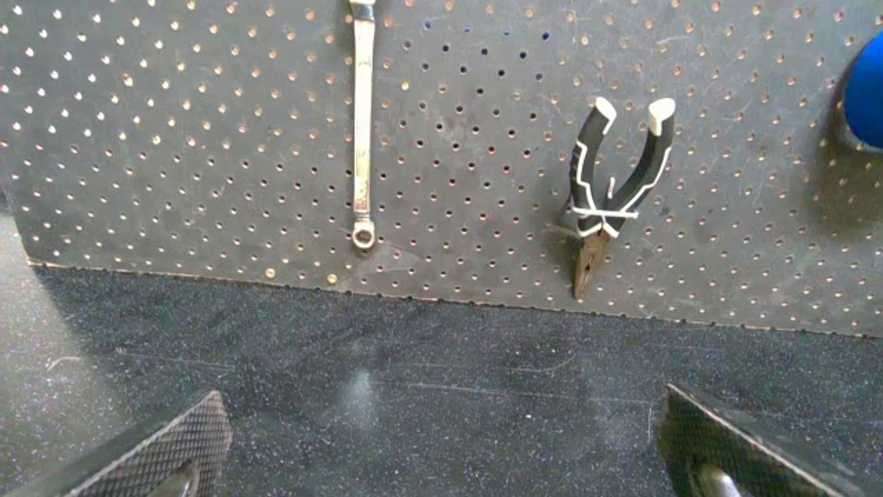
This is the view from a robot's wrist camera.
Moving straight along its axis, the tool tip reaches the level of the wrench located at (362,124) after 24 centimetres.
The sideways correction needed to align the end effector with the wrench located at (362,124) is 6 centimetres to the left.
